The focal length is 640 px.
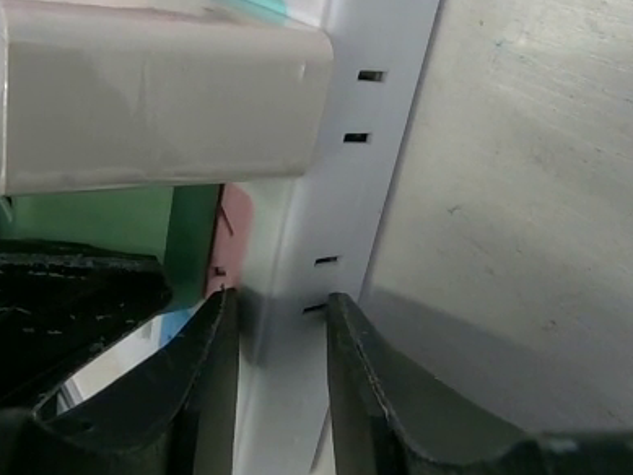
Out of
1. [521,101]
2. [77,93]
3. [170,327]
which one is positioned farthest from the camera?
[170,327]

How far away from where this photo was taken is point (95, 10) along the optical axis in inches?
3.63

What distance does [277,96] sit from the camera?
111 mm

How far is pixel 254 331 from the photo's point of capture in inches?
5.72

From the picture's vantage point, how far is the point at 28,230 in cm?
12.9

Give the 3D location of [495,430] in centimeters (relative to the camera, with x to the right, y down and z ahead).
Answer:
(2.1, 2.2, 7.5)

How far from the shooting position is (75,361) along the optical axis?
5.36 inches

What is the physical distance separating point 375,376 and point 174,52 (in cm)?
5.7

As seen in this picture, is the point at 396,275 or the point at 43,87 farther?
the point at 396,275

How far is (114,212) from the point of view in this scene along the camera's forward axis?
13.5cm

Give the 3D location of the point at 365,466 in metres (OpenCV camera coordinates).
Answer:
(0.006, 0.027, 0.077)

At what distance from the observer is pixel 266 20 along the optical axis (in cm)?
11.4

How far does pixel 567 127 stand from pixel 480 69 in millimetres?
22

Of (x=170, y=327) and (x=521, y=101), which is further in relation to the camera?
(x=170, y=327)

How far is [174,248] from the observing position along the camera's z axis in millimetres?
146

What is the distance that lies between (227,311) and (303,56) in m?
0.052

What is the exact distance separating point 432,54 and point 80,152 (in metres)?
0.075

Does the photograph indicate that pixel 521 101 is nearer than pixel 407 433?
No

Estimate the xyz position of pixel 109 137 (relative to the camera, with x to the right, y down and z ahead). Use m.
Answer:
(-0.032, -0.015, 0.097)

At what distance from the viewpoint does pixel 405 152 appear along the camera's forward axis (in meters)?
0.142

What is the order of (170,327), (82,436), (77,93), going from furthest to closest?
1. (170,327)
2. (77,93)
3. (82,436)

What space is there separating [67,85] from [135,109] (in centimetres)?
1.1

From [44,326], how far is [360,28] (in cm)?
8.6
